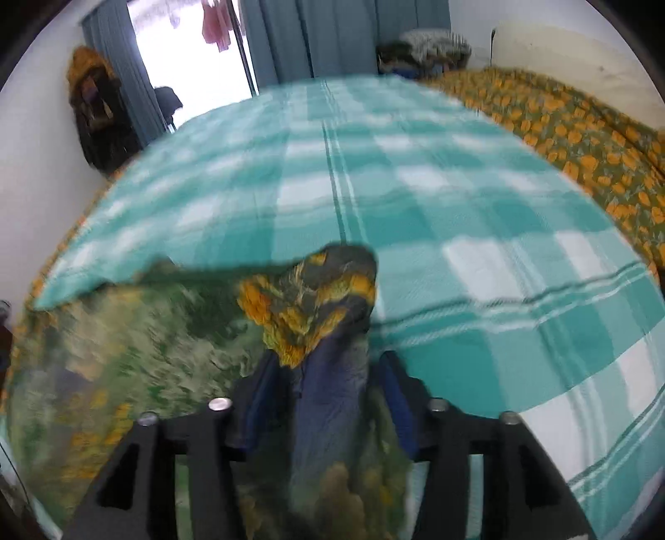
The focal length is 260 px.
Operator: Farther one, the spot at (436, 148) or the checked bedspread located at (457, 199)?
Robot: spot at (436, 148)
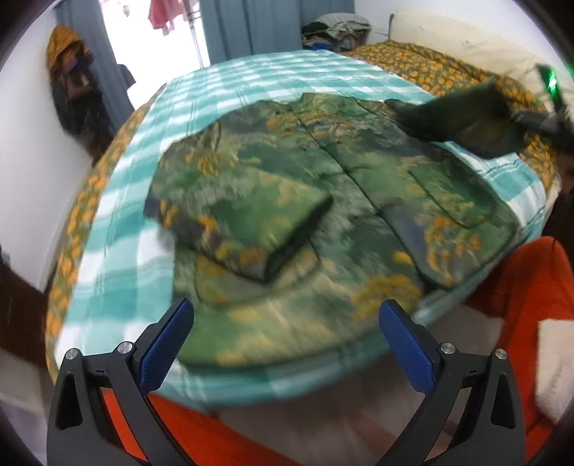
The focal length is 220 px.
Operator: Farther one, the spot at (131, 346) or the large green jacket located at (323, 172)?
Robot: large green jacket located at (323, 172)
